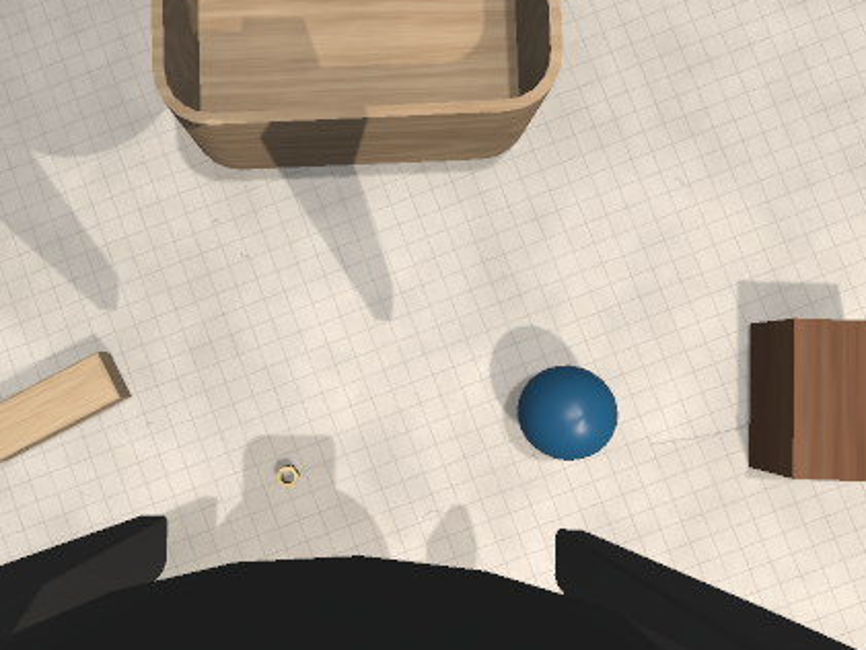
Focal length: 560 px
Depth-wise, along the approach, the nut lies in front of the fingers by 0.116 metres.
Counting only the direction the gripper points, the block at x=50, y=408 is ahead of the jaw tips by 0.106 metres.
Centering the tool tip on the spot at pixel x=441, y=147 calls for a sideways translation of 0.037 metres to the right.
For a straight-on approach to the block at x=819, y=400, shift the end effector 0.200 metres to the right and 0.036 metres up.
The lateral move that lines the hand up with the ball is 0.085 metres to the right.
